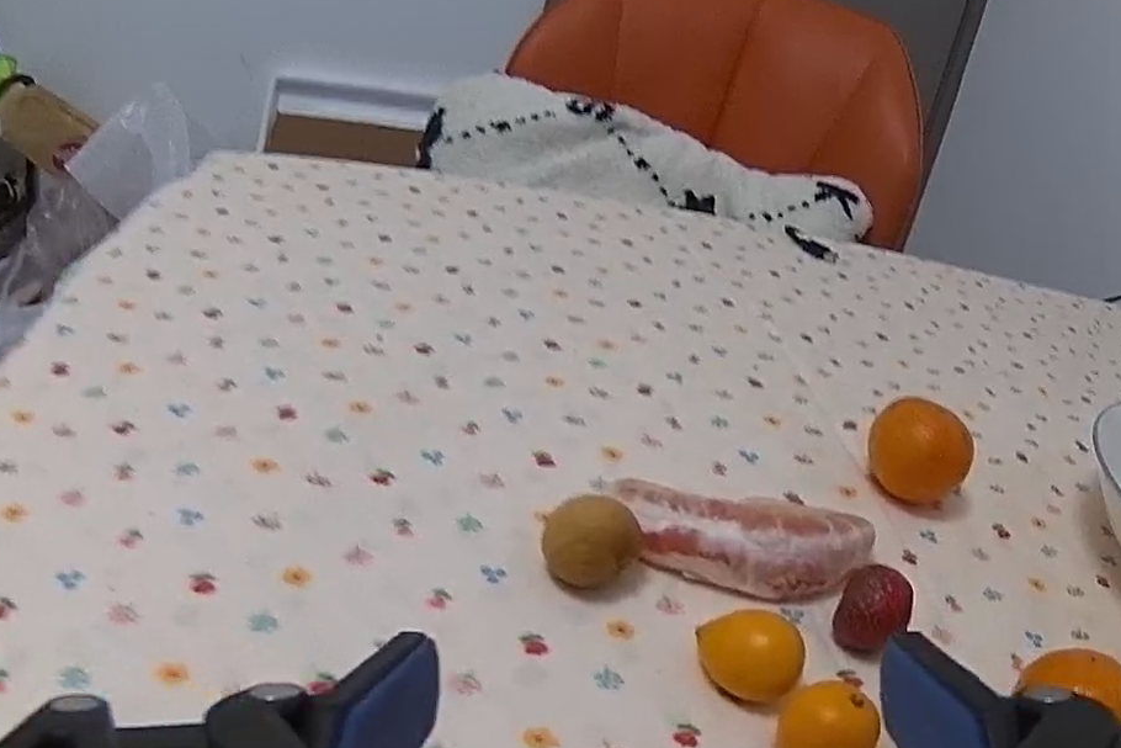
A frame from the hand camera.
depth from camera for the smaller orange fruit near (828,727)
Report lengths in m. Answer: Roughly 0.207 m
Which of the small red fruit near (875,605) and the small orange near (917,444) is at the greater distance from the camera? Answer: The small orange
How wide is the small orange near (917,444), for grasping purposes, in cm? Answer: Roughly 4.1 cm
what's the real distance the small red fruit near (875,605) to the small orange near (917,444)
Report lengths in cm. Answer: Roughly 9.3 cm
